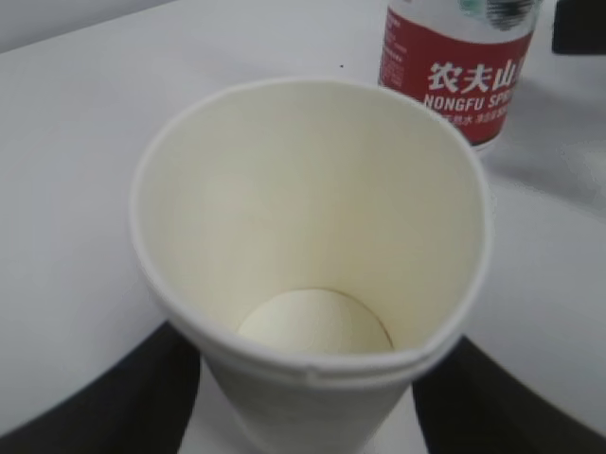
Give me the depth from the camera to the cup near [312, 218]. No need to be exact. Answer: 14 cm.
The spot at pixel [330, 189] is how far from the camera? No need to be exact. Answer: 13 cm.
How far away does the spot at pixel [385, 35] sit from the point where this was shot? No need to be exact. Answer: 21 cm.
